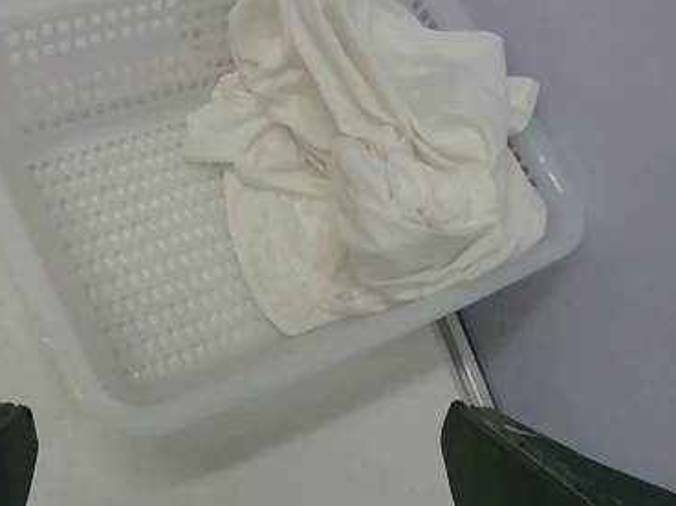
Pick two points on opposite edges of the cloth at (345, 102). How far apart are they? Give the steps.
Physical size ≈ 20.1 cm
Endpoints: (223, 162), (490, 33)
Size in pixels = sqrt((490 - 223)^2 + (162 - 33)^2) = 297 px
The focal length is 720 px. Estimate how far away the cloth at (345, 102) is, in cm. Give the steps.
Distance = focal length * physical size / size in pixels = 720 * 20.1 / 297 = 48.7 cm
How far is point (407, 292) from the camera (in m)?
0.42
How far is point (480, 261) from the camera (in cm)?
41.7
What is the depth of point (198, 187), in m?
0.52
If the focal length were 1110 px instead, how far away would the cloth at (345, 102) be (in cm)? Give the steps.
Distance = focal length * physical size / size in pixels = 1110 * 20.1 / 297 = 75.1 cm
